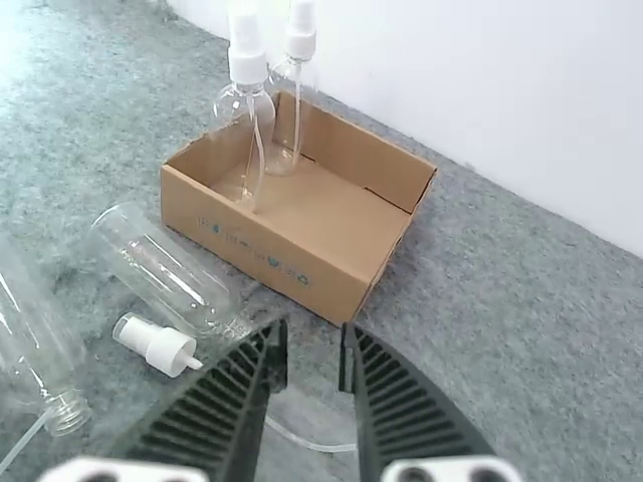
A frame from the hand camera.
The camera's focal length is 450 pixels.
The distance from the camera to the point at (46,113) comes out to 38 centimeters.
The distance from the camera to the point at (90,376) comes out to 24 centimeters.
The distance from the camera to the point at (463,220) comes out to 44 centimeters.
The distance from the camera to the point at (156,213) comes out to 34 centimeters.
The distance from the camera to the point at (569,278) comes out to 42 centimeters.
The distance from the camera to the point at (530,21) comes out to 41 centimeters.
